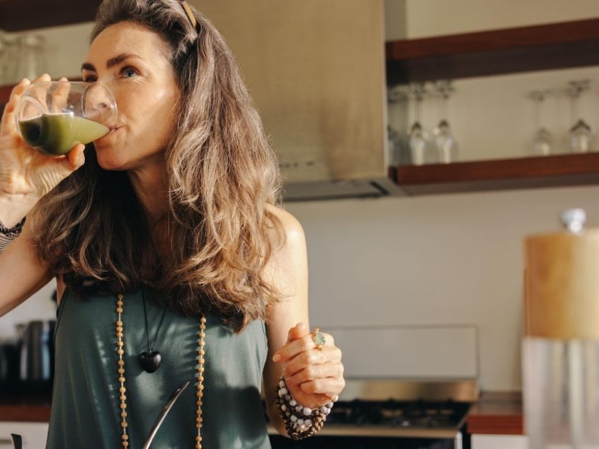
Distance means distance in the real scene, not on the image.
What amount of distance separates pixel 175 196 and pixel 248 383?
0.33 meters

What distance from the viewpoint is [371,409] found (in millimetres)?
2388

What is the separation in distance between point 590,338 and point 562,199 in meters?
2.21

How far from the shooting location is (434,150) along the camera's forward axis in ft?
8.57

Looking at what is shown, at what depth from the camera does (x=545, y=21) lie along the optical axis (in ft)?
8.83

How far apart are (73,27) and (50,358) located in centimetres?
132

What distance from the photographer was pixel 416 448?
208 centimetres

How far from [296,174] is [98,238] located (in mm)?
1198

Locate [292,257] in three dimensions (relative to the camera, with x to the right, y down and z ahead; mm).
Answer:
(-13, 59, 1431)

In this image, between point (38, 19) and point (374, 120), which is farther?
point (38, 19)

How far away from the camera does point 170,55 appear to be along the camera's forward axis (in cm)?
138

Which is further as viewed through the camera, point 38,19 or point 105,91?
point 38,19

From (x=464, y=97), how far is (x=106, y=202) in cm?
167

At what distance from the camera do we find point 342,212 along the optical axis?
2.84 metres

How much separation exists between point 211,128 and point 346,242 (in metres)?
1.47

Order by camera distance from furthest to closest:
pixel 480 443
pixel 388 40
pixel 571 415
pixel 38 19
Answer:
1. pixel 38 19
2. pixel 388 40
3. pixel 480 443
4. pixel 571 415

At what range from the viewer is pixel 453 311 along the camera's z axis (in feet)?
8.88

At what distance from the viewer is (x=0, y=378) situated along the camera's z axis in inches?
107

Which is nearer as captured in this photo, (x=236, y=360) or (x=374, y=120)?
(x=236, y=360)

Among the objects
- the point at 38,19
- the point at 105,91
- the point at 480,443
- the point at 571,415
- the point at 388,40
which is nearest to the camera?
the point at 571,415

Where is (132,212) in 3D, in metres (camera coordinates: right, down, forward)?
(-0.29, -0.02, 1.40)

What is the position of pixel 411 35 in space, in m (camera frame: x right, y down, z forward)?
(0.39, -0.65, 2.81)

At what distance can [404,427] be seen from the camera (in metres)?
2.11
